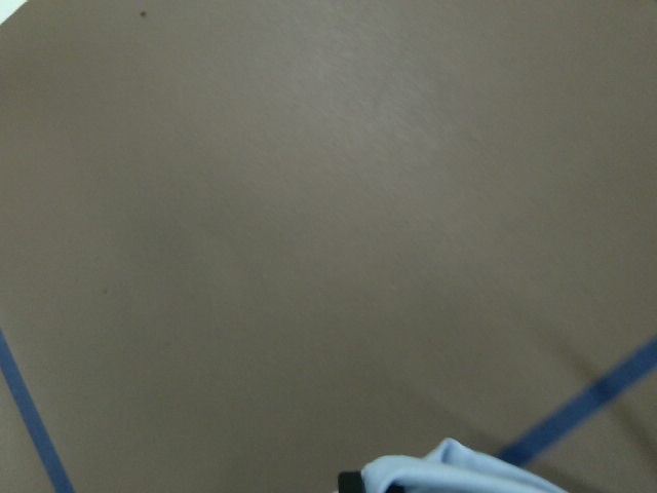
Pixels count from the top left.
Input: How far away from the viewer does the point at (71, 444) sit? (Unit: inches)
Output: Close to 10.2 in.
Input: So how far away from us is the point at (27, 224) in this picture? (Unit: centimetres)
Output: Roughly 29.6 cm from the viewpoint.
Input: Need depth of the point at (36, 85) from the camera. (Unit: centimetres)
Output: I'd estimate 31.7 cm.
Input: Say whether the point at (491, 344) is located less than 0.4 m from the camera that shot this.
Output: yes
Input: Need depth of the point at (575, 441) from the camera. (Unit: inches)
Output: Somewhere near 8.0 in.
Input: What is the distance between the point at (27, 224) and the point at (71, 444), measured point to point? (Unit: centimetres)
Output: Somewhere around 13.6 cm.
